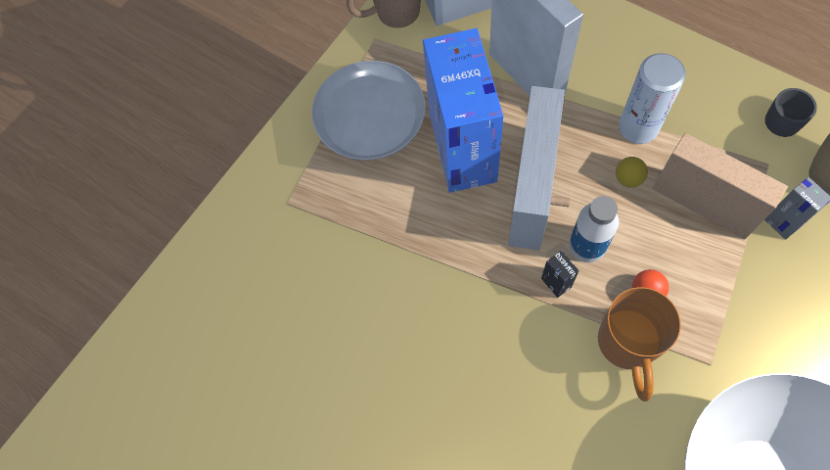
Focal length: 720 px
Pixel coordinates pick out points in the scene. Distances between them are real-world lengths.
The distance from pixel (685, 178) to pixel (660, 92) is 4.3 inches.
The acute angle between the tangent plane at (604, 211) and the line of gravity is 90 deg.
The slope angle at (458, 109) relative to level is 0 deg.
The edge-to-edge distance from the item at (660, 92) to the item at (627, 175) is 1.3 inches.
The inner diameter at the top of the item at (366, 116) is 6.0 inches.
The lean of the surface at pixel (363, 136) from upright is 90 deg.
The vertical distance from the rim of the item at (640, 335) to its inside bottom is 3.2 inches.
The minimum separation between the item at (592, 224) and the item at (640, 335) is 2.6 inches.
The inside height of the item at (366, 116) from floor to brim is 0.6 inches.
